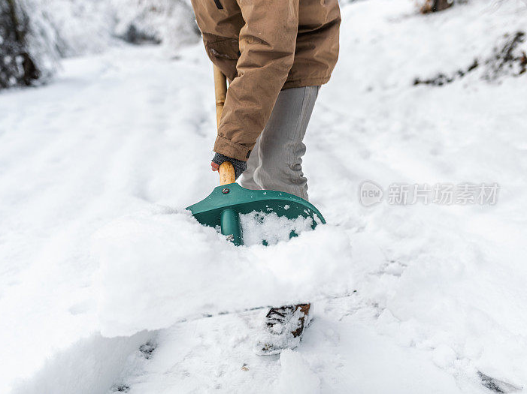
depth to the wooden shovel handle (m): 1.50
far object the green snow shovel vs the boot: boot
